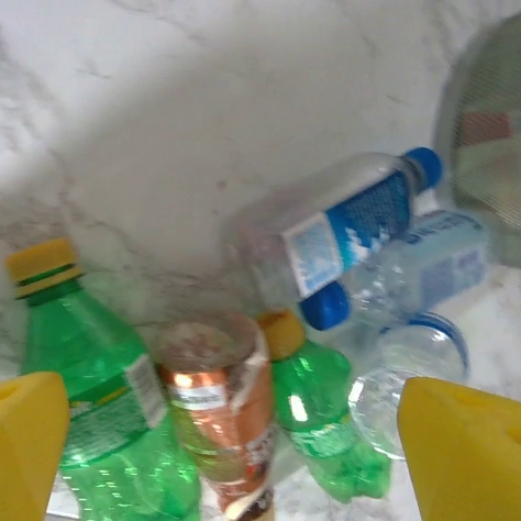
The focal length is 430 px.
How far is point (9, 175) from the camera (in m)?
0.20
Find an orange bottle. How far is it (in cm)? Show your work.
Position in the image: (213, 412)
Edges: (178, 437), (274, 409)
Apparent size = √((274 − 178)² + (437 − 409)²) = 100 px
Physical size ≈ 5.4 cm
Depth = focal length × physical size / apparent size = 430 × 5.4 / 100 = 23.2 cm
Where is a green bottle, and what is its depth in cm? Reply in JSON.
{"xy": [103, 407], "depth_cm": 18.4}
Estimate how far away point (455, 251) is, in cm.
29.0
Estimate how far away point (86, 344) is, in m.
0.19
